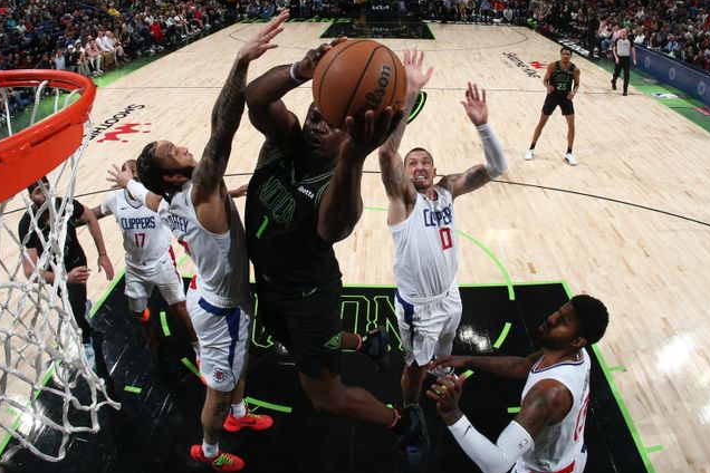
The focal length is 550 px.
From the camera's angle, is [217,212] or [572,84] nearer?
[217,212]

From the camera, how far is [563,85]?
7386 millimetres

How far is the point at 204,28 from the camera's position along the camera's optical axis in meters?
20.8

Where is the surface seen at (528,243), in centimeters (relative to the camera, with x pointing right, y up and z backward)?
(183, -8, -571)

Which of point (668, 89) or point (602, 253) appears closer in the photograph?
point (602, 253)

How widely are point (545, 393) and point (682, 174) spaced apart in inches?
258

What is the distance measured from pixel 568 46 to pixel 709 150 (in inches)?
401

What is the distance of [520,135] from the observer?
29.4 feet

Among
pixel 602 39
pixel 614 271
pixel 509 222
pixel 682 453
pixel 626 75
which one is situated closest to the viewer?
pixel 682 453

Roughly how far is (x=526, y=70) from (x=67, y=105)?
13.1 meters

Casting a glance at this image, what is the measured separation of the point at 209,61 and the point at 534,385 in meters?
14.6

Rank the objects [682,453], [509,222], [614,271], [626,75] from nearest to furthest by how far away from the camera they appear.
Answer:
[682,453], [614,271], [509,222], [626,75]

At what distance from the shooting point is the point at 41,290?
2890 millimetres

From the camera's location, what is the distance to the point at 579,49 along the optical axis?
16.6 metres

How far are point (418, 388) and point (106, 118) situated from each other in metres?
8.60

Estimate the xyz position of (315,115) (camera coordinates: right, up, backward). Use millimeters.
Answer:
(-165, 512, -2347)

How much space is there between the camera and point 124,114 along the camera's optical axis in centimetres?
1023

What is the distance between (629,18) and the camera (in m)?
17.6

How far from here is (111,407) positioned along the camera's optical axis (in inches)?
148

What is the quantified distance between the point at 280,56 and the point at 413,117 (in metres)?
6.78

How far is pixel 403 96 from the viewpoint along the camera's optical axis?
2.00 metres

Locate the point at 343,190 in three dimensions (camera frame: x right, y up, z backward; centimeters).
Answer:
(-4, 15, -185)

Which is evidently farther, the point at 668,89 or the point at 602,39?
the point at 602,39
